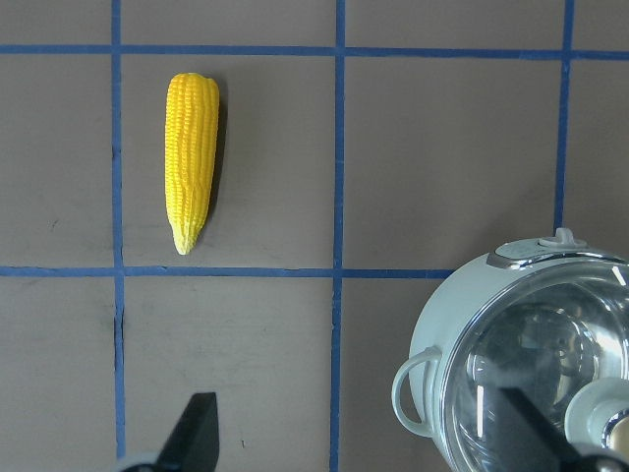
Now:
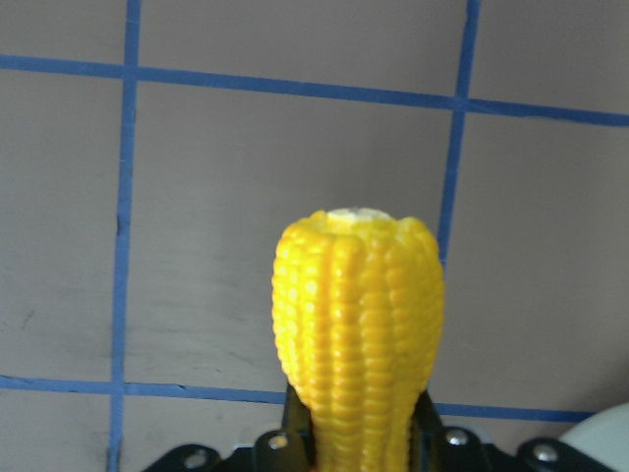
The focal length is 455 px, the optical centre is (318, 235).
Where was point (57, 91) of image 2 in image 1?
[69, 66]
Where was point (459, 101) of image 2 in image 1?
[339, 49]
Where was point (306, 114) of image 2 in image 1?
[235, 67]
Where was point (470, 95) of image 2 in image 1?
[346, 45]
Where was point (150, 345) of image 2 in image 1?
[140, 238]
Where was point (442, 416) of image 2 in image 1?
[355, 278]
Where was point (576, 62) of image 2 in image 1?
[417, 15]
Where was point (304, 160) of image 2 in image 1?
[236, 98]
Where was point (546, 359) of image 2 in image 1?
[425, 229]
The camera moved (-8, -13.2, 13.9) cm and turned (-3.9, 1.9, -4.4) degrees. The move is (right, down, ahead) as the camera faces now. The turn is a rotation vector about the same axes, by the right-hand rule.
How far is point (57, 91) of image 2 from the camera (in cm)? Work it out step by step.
In image 1: (69, 66)
Lens distortion: small
Corrected for the turn = (69, 66) rotated by (3.9, -1.9, 4.4) degrees = (57, 6)
Disparity in y = 6 − 91 = -85 px
Pixels from centre = 6 − 235 = -229 px
Depth = (focal length × move down − pixels from centre × move ahead) / disparity = (455 × (-13.2) − (-229) × 13.9) / (-85) = (-6006 − (-3183.1)) / (-85) = -2822.9 / (-85) = 33.2 cm
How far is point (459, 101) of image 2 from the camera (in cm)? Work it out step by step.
In image 1: (339, 49)
Lens distortion: small
Corrected for the turn = (339, 49) rotated by (3.9, -1.9, 4.4) degrees = (340, 14)
Disparity in x = 340 − 459 = -119 px
Pixels from centre = 340 − 318 = 22 px
Depth = (focal length × move right − pixels from centre × move ahead) / disparity = (455 × (-8) − 22 × 13.9) / (-119) = (-3640 − 305.8) / (-119) = -3945.8 / (-119) = 33.2 cm
